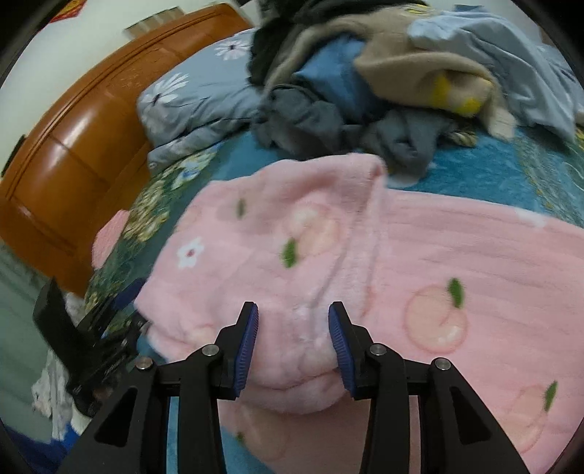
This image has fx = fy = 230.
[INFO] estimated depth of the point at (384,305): 12cm
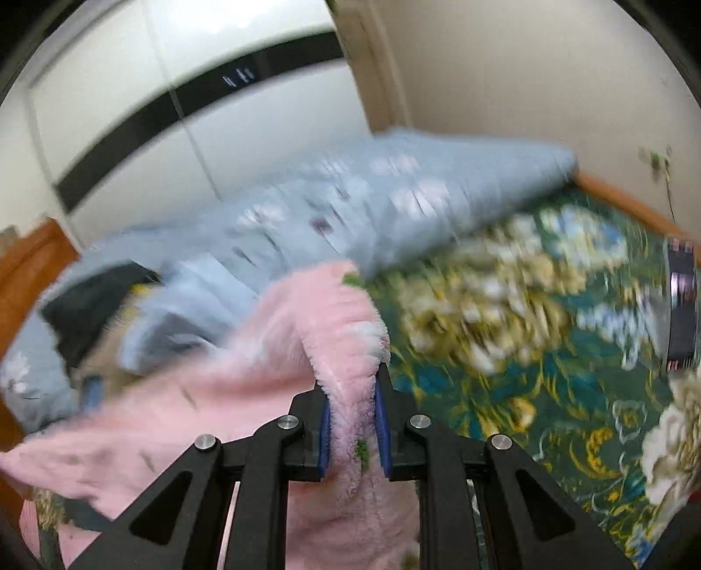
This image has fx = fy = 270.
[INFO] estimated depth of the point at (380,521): 9cm
